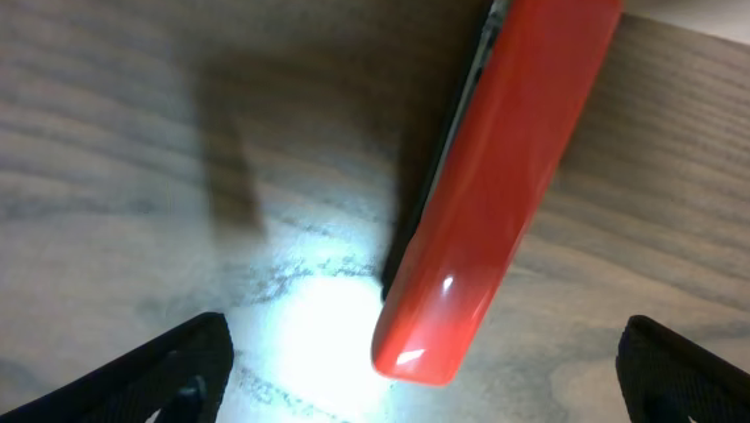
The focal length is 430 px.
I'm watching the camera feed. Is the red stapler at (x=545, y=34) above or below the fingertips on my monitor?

Above.

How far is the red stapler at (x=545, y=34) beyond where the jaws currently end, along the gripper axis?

Around 1.1 cm.

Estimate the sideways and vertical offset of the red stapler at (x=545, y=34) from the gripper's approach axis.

2.3 cm to the right / 6.3 cm up.

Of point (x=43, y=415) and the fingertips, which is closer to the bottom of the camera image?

Point (x=43, y=415).

